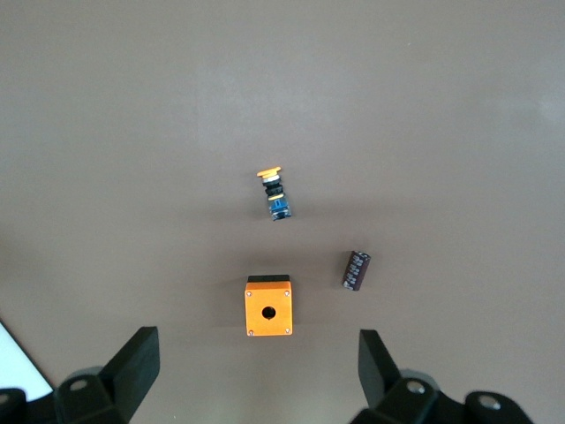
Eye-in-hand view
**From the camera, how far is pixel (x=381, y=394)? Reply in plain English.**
Roughly 4.6in from the viewpoint.

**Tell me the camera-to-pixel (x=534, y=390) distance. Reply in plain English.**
Somewhere near 25.3in.

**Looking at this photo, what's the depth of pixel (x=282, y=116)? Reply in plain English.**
It's roughly 21.0in from the lens.

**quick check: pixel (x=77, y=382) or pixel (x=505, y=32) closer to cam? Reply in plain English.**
Should be pixel (x=77, y=382).

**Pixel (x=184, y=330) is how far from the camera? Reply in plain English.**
Depth: 23.6in.

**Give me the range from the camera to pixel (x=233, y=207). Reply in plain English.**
Around 22.0in.

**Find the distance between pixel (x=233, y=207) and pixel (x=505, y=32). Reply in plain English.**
Roughly 19.7in in a straight line.

